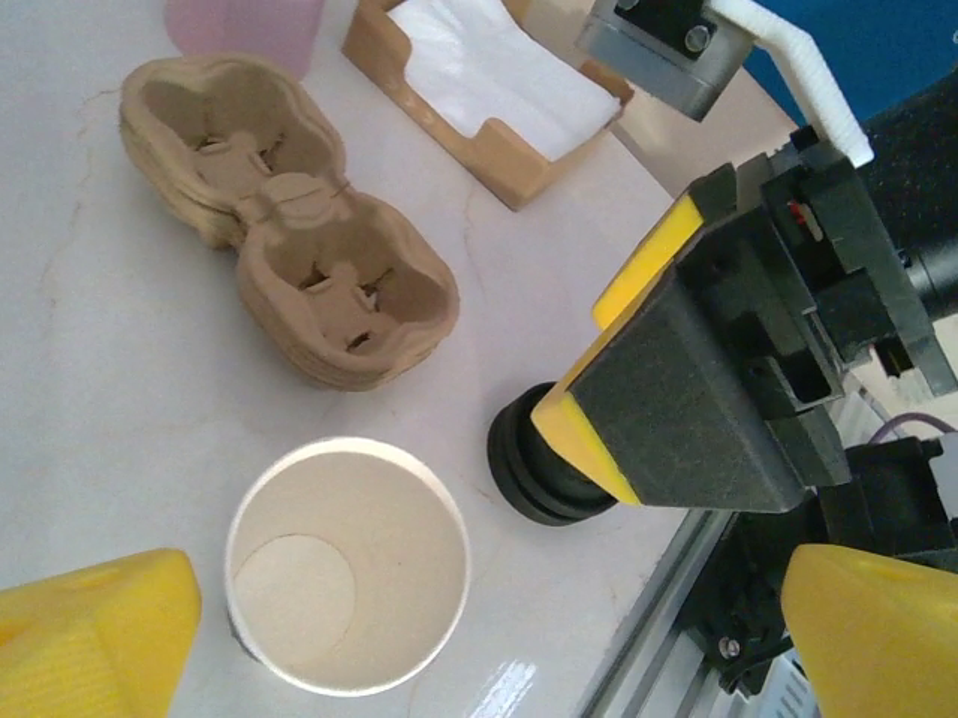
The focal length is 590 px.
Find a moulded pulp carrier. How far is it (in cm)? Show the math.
Position in the image: (285, 217)
Opposite edges: (163, 60), (411, 367)
Apparent size = √((411 - 163)² + (367 - 60)²) = 395 px
Real size ≈ 21.6 cm
Depth = focal length · real size / apparent size = 590 · 21.6 / 395 = 32.3 cm
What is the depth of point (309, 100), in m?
0.356
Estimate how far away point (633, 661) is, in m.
0.357
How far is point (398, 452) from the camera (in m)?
0.231
